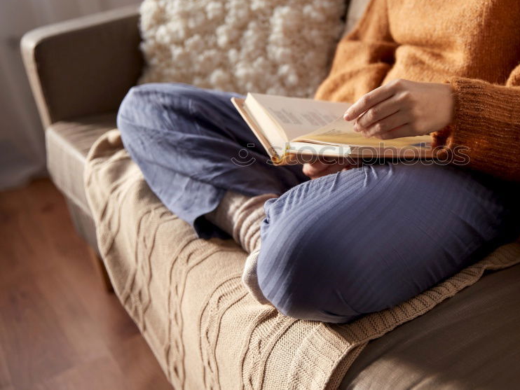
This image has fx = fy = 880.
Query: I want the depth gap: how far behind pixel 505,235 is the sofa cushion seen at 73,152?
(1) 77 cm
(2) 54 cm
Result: (2) 54 cm
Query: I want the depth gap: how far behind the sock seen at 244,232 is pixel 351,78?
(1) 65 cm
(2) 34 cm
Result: (2) 34 cm
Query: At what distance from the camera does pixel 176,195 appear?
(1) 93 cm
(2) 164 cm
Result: (2) 164 cm
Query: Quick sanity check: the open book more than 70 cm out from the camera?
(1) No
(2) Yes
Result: (2) Yes
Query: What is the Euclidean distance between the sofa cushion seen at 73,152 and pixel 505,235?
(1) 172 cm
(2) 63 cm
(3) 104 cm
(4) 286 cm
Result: (3) 104 cm
